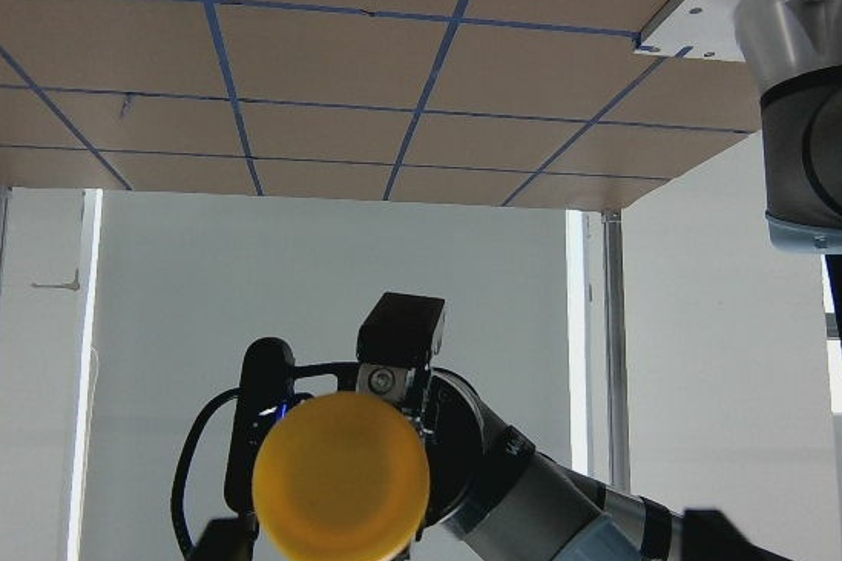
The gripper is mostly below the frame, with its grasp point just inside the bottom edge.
Tell me how the hand must move, in its own frame, to be at the yellow button located at (341, 468). Use millimetres. 28 mm to the left, 13 mm up and 7 mm forward.
